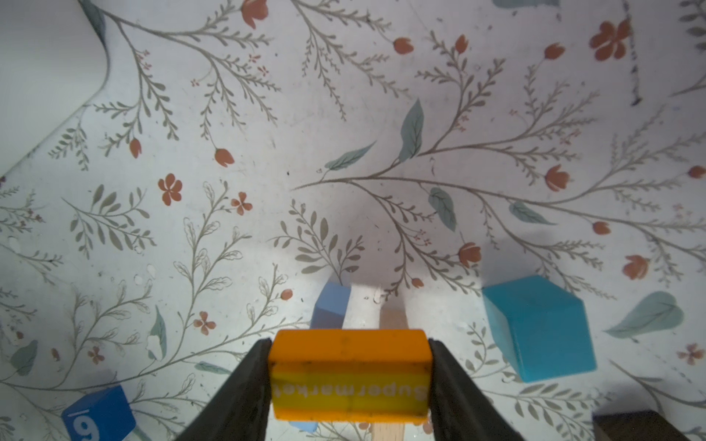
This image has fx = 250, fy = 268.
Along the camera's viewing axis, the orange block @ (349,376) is 8.2 centimetres out.
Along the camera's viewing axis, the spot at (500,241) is 12.7 centimetres out.
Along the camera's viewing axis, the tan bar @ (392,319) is 13.2 centimetres out.
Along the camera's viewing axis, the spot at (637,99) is 11.2 centimetres out.
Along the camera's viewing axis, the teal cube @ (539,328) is 10.1 centimetres out.
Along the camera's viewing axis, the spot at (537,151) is 12.0 centimetres out.
